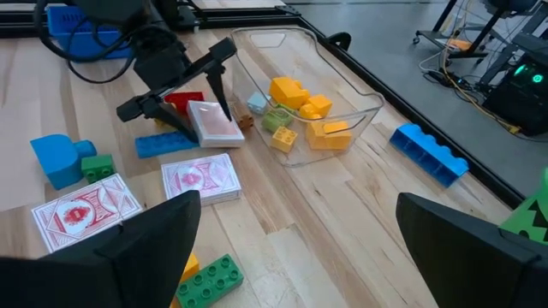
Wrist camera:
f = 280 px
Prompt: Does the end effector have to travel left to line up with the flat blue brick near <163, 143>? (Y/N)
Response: Y

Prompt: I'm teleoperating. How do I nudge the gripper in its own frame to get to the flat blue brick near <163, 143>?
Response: left by 0.172 m, down by 0.070 m and forward by 0.287 m

